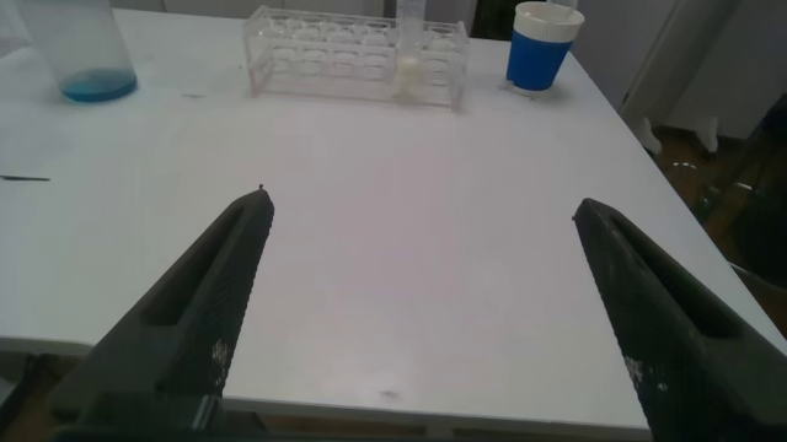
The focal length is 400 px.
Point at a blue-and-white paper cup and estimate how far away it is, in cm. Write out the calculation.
Location: (542, 38)
Edge pixels: (512, 44), (566, 51)
Apparent size = sqrt((566 - 512)^2 + (51 - 44)^2) = 54 px
Real size ≈ 6.3 cm
Distance = focal length * real size / apparent size = 400 * 6.3 / 54 = 46.7 cm
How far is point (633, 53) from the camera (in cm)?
139.4
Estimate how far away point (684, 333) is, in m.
0.07
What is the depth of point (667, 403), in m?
0.08
